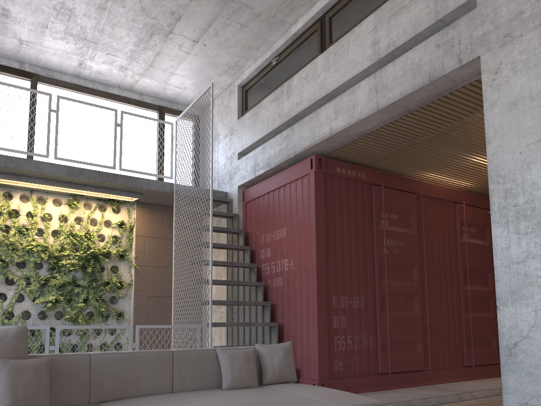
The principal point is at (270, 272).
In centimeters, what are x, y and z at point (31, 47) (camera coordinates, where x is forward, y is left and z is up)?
(689, 356, 334)

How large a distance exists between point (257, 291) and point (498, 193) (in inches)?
151

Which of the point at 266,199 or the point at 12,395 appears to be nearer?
the point at 12,395

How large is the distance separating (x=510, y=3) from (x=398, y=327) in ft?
13.3

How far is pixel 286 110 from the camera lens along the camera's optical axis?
21.2 ft

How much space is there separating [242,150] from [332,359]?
3699 mm

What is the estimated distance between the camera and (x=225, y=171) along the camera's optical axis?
796cm

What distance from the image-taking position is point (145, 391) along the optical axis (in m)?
3.50

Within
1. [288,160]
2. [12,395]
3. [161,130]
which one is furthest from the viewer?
[161,130]

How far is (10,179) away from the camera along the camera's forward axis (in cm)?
636

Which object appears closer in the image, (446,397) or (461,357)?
(446,397)

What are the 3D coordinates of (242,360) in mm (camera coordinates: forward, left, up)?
(3825, 233, -726)

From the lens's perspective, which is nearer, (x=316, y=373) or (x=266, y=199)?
(x=316, y=373)

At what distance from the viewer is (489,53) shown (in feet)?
12.7

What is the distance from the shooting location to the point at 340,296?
606 centimetres

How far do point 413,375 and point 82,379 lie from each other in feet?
15.8

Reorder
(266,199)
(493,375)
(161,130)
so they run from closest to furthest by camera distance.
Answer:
1. (266,199)
2. (493,375)
3. (161,130)

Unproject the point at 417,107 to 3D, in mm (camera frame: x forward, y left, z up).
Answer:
(4873, -1548, 1743)

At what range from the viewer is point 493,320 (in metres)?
7.78

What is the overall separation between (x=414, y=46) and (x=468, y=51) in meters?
0.84

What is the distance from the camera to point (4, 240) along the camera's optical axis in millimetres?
6753

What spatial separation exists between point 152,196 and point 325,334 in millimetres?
3692

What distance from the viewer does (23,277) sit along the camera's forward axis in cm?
695
